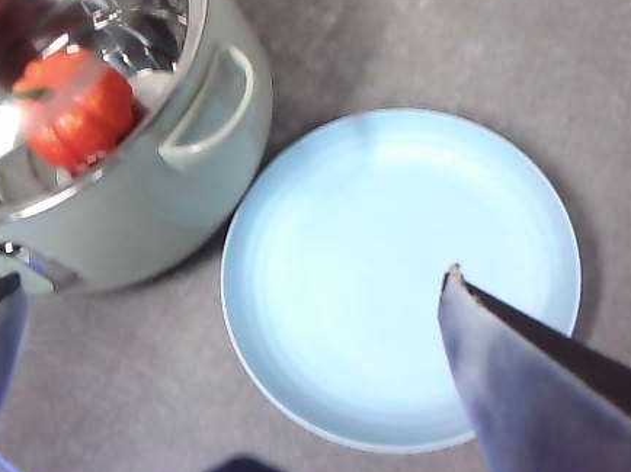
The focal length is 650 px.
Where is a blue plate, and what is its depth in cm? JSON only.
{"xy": [397, 275], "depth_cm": 39.1}
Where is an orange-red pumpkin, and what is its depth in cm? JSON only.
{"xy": [80, 112], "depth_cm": 40.1}
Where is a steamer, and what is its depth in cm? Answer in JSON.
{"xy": [181, 182], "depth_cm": 37.2}
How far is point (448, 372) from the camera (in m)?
0.357
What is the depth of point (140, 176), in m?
0.352
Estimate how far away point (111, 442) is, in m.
0.416
